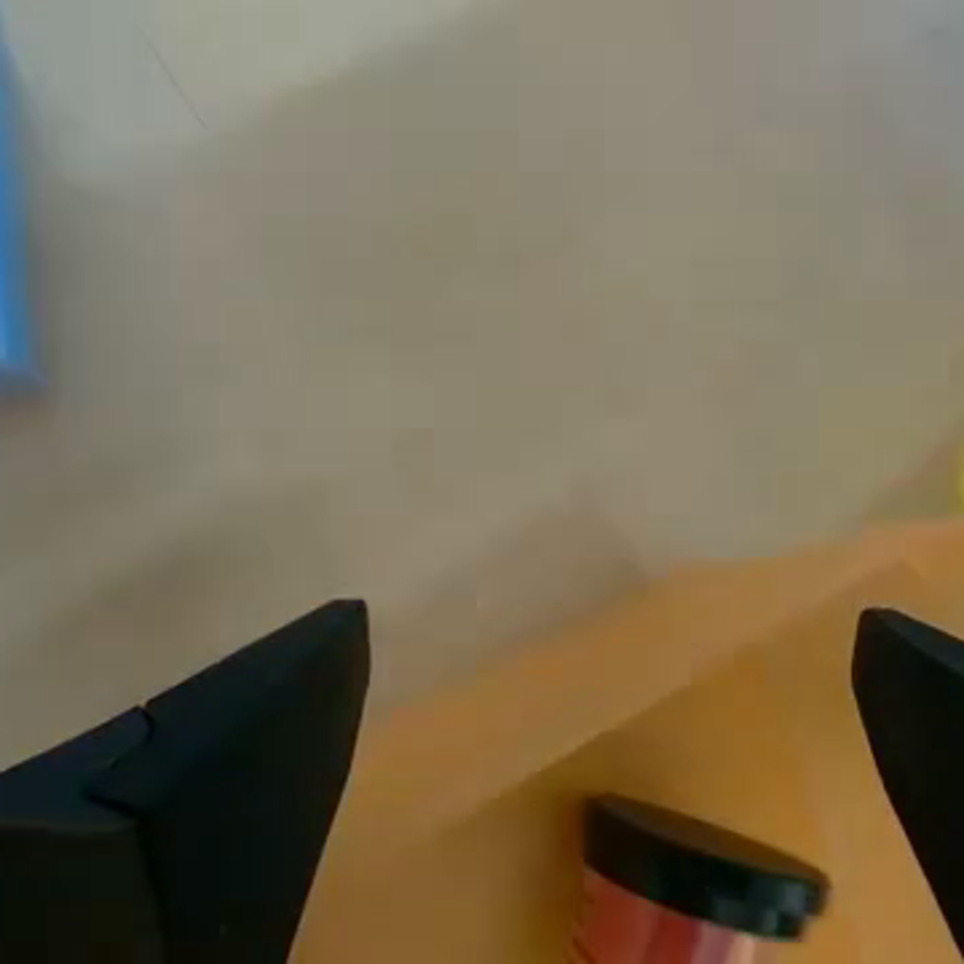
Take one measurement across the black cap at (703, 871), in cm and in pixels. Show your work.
Real size: about 4.1 cm
Edges: (586, 828), (820, 915)
Size in pixels = sqrt((820 - 586)^2 + (915 - 828)^2) = 250 px
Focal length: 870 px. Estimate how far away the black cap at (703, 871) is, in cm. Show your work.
Distance from the camera = focal length * real size / size in pixels = 870 * 4.1 / 250 = 14.3 cm
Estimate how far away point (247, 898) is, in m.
0.074
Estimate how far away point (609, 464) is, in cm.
18.1
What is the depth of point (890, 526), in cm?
20.9
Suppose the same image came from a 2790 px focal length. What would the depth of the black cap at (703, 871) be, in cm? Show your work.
Distance from the camera = focal length * real size / size in pixels = 2790 * 4.1 / 250 = 45.8 cm
